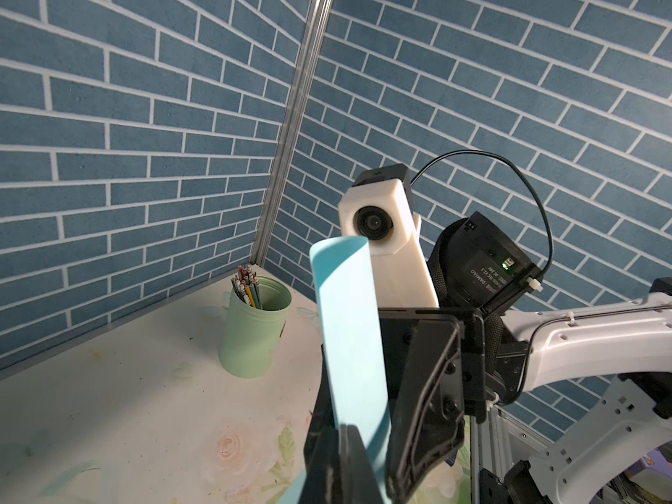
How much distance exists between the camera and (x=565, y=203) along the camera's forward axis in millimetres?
549

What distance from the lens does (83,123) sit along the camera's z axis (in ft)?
1.251

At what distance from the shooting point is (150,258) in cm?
55.9

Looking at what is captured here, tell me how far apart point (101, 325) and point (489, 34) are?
0.876 metres

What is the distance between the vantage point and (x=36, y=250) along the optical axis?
390mm

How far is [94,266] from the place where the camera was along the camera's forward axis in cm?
46.8

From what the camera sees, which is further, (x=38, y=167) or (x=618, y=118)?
(x=618, y=118)

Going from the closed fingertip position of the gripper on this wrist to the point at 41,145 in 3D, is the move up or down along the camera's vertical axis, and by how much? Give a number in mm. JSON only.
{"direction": "up", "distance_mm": 176}

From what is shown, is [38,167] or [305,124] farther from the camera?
[305,124]

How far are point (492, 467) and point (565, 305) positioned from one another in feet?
1.153

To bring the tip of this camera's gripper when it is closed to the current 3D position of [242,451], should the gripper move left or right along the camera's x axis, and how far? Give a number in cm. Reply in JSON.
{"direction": "left", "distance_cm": 14.6}

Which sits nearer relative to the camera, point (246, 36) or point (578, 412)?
point (246, 36)

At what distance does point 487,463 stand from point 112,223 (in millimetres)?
821

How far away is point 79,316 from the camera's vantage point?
1.579 ft

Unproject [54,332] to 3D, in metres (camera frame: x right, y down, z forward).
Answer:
(-0.455, 0.121, 0.455)

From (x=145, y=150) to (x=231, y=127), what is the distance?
181 millimetres

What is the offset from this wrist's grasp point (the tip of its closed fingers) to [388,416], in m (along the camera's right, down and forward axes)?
(0.021, 0.010, 0.024)

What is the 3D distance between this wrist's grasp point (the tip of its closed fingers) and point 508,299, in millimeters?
172

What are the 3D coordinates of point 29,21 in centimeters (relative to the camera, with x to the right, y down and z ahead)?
(-31.4, -22.2, 31.0)

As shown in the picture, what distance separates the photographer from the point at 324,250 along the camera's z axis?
9.3 cm

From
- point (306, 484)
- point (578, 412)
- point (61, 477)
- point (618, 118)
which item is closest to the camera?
point (306, 484)

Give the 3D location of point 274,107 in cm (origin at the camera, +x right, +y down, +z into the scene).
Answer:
(-14.5, -31.2, 68.0)

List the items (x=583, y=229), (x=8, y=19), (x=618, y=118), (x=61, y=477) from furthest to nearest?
1. (x=583, y=229)
2. (x=618, y=118)
3. (x=61, y=477)
4. (x=8, y=19)

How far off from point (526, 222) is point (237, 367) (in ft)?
2.093

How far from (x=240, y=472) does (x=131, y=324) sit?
332mm

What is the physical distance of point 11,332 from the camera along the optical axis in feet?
1.323

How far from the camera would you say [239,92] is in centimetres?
57.5
